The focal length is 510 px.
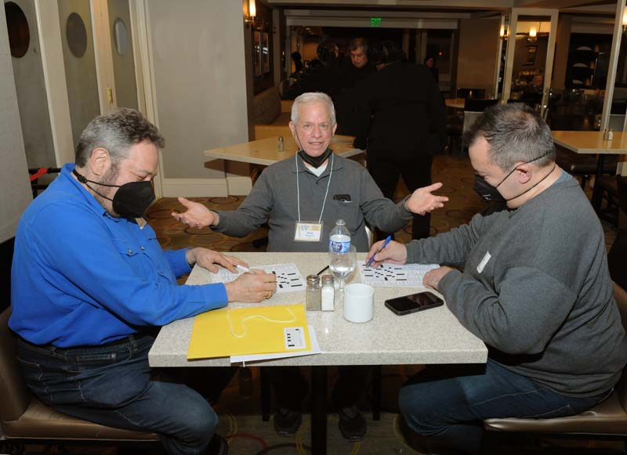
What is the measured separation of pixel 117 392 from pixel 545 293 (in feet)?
4.31

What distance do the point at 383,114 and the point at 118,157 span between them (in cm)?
280

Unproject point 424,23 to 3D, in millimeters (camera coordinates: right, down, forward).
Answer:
(2685, -4953, 12242)

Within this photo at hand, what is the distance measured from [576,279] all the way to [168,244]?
3.89 meters

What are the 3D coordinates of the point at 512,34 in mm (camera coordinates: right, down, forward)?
(3674, -3565, 9312)

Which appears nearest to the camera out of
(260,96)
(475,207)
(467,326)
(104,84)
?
(467,326)

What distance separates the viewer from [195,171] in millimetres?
6355

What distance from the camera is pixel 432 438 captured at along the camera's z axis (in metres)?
1.81

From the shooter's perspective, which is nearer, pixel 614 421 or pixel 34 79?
pixel 614 421

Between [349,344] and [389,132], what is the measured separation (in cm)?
288

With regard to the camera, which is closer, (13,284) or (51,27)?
(13,284)

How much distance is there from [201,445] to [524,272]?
1.17 meters

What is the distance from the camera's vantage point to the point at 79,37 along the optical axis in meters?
4.22

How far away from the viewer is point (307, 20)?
39.0 ft

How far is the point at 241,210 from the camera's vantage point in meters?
2.52

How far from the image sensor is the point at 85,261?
1.49 metres

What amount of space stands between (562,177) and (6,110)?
2.63 meters

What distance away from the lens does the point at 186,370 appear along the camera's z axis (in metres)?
1.91

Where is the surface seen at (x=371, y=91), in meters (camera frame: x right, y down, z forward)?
(0.46, -1.08, 4.00)

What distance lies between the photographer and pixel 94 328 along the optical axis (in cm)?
161

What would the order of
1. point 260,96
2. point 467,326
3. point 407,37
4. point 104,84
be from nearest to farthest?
1. point 467,326
2. point 104,84
3. point 260,96
4. point 407,37

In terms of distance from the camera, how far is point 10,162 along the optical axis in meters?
2.66

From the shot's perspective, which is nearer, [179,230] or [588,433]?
[588,433]
